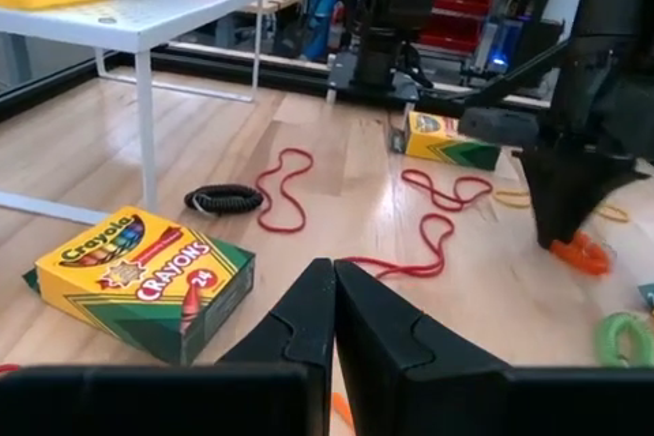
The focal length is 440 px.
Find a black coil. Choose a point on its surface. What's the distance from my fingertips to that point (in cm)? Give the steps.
Where the fingertips would meet: at (334, 282), depth ≈ 11.0 cm
Black coil: at (215, 199), depth ≈ 33.8 cm
Ahead = object depth - fingertip depth = 33.8 - 11.0 = 22.8 cm
Right of the fingertips ≈ -7.0 cm
Down from the fingertips ≈ -2.4 cm
Distance = √(ahead² + right² + down²) = √(22.8² + (-7.0)² + (-2.4)²) = 24.0 cm
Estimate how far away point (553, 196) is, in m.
0.325
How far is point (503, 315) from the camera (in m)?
0.280
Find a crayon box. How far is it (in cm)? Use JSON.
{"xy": [151, 281], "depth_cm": 23.0}
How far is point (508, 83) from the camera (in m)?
0.577
